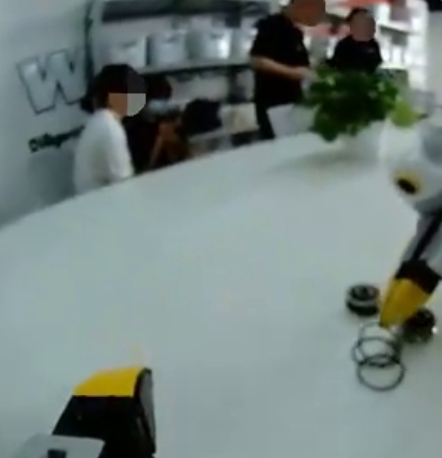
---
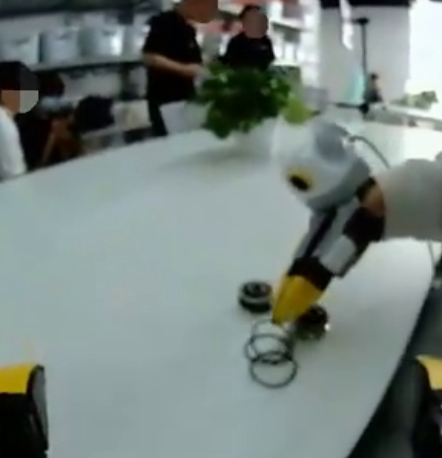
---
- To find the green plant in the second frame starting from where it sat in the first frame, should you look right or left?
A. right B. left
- B
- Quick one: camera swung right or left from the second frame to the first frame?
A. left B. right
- A
